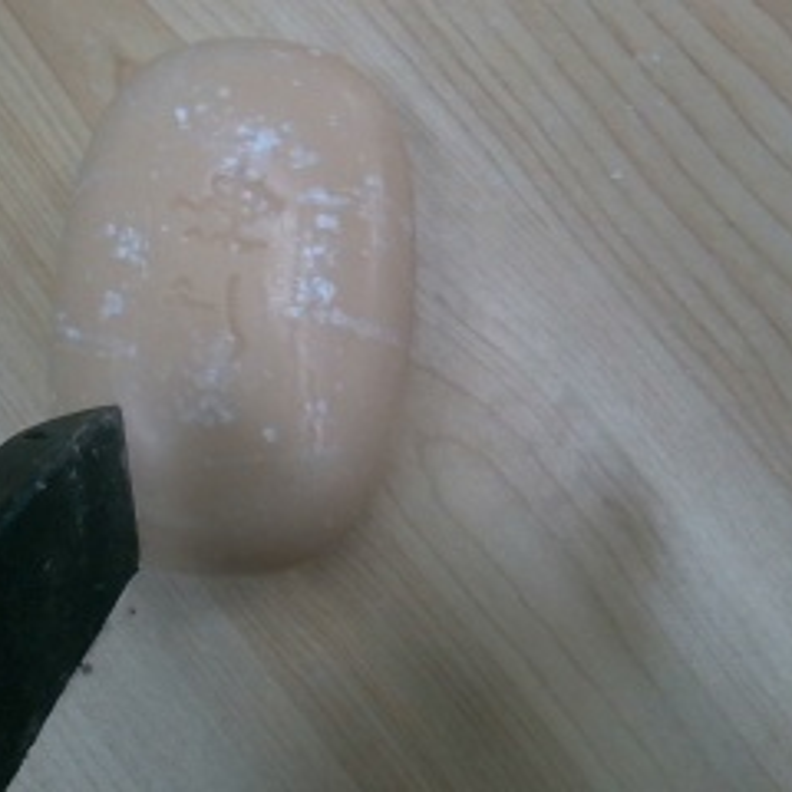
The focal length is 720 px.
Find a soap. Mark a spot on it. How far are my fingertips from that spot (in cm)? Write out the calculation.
Where the fingertips would meet: at (468, 437), depth ≈ 11.2 cm
Soap: at (235, 311), depth ≈ 10.7 cm
Forward = object depth - fingertip depth = 10.7 - 11.2 = -0.5 cm
Right of the fingertips ≈ -3.5 cm
Down from the fingertips ≈ -1.9 cm
Distance = √(forward² + right² + down²) = √((-0.5)² + (-3.5)² + (-1.9)²) = 4.0 cm
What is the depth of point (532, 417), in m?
0.13
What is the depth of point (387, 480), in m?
0.13
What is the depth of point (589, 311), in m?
0.14
